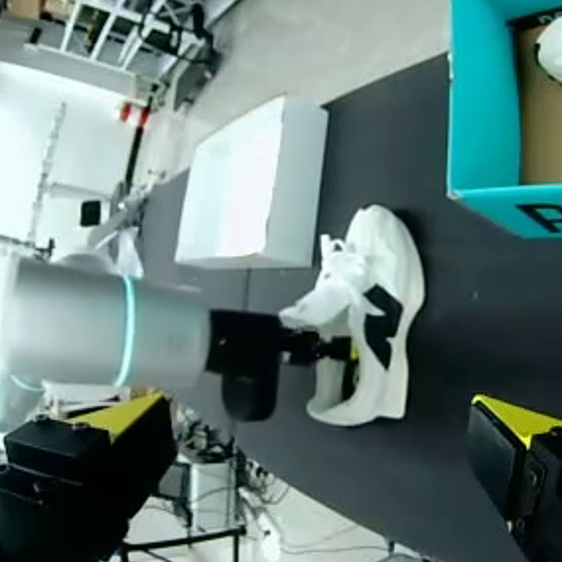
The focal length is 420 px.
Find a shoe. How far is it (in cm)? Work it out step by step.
Pixel: (365, 298)
Edge pixels: (332, 422), (368, 208)
Size in the image = sqrt((368 - 332)**2 + (422 - 208)**2) = 217 px
True size ~ 27.9 cm
Depth = focal length * true size / size in the image = 420 * 27.9 / 217 = 54.0 cm
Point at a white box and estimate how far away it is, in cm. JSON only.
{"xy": [251, 200], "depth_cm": 88.9}
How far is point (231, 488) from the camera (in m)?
1.960
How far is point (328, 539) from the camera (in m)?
1.536
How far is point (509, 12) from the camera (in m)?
0.426
